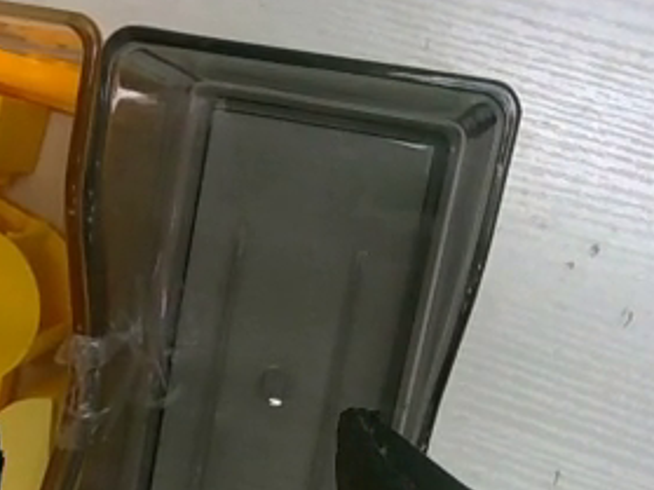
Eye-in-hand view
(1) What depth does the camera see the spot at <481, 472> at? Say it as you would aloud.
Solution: ten inches
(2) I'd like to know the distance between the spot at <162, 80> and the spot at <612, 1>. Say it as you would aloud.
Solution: four inches
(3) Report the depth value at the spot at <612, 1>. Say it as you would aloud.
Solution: nine inches
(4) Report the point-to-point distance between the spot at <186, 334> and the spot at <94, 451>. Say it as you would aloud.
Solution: two inches
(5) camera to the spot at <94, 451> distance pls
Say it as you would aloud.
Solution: eight inches
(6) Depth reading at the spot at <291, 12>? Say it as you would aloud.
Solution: ten inches
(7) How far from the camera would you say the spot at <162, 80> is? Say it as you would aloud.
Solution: eight inches
